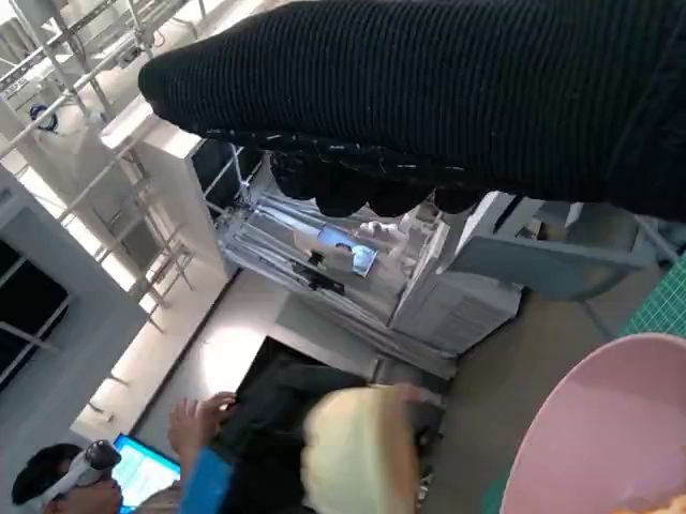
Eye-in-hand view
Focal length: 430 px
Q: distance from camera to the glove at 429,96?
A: 6.8cm
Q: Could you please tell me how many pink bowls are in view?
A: There is one pink bowl in view.
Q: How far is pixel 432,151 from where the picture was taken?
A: 7.1cm
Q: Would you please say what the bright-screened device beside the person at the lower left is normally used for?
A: It is normally used for displaying information, such as text or images.
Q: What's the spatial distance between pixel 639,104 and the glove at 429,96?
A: 2.8cm
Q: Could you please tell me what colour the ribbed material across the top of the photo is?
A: The ribbed material is black.
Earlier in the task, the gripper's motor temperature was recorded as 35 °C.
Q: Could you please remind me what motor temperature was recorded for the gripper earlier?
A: The recorded motor temperature was 35 °C.
